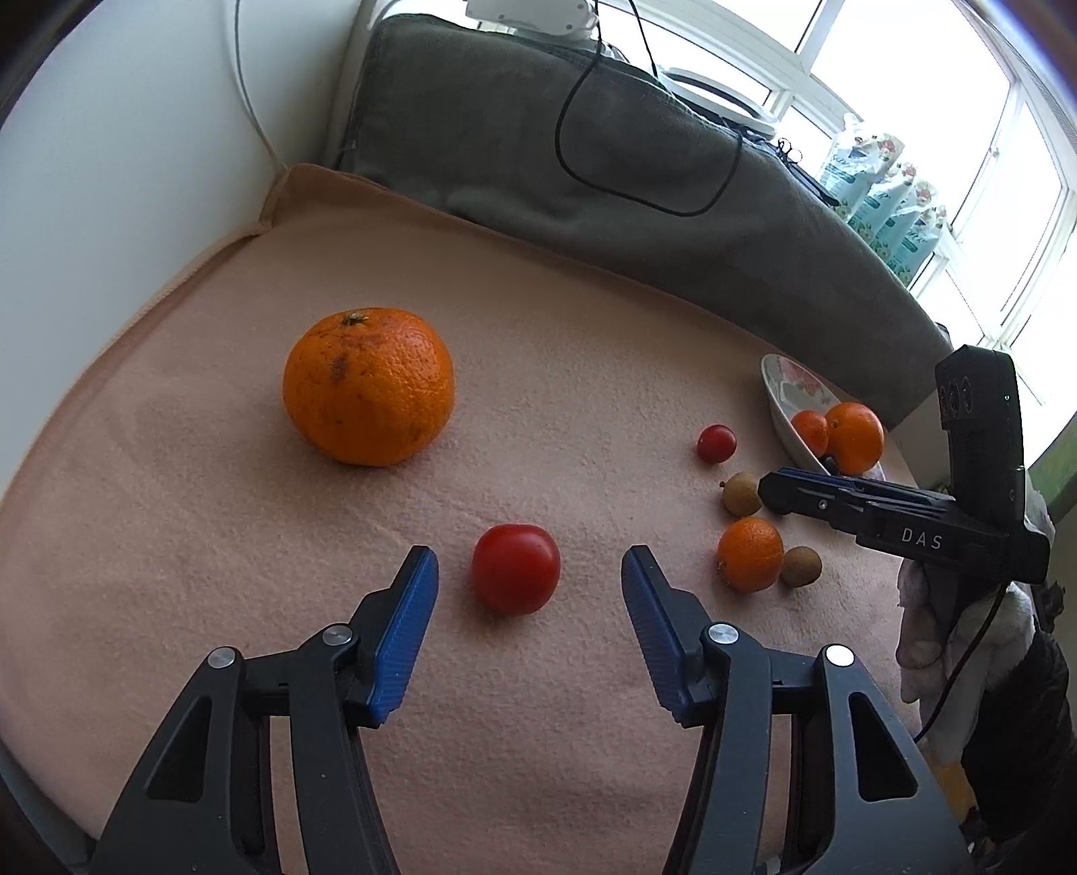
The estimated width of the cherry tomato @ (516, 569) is 3 centimeters.
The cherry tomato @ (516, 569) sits 13 centimeters from the camera.
